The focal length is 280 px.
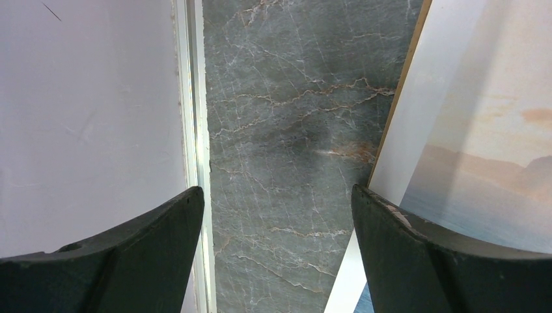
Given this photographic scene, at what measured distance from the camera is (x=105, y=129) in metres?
0.222

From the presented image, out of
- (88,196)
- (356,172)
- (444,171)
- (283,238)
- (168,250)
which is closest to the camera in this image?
(168,250)

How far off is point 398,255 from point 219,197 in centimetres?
14.8

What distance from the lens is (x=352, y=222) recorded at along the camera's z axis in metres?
0.158

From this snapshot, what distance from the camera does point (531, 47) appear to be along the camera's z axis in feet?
0.322

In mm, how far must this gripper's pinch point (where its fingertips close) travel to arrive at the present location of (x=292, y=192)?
27

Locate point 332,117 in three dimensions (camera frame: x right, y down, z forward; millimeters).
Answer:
(27, -21, 146)

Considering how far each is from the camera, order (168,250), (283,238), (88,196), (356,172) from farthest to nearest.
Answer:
(88,196)
(283,238)
(356,172)
(168,250)

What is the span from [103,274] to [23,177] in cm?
17.7

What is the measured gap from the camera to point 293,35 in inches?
5.68

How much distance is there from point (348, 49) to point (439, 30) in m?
0.038

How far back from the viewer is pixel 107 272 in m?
0.065

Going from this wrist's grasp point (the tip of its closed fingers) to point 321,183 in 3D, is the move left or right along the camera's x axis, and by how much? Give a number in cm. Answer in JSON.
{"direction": "right", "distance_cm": 2.5}

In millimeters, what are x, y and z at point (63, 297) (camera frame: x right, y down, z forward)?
(-43, 28, 55)

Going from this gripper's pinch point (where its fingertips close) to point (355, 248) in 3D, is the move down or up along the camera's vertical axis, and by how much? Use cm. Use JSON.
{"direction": "down", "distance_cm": 3.3}

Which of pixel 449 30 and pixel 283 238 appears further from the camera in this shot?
pixel 283 238

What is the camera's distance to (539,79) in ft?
0.326

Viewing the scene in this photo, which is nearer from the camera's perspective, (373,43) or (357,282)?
(373,43)

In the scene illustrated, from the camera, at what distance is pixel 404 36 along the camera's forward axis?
0.388ft

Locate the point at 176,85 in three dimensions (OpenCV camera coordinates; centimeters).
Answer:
(-9.9, -6.8, 26.8)

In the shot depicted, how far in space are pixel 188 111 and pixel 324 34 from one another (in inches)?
6.70

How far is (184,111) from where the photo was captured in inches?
10.78

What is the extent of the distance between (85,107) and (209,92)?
3.90 inches

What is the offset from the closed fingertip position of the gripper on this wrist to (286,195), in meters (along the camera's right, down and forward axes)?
(0.006, 0.005, 0.028)

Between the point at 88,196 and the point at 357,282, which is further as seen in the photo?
the point at 88,196

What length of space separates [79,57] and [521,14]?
244mm

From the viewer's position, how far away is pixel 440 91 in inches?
4.58
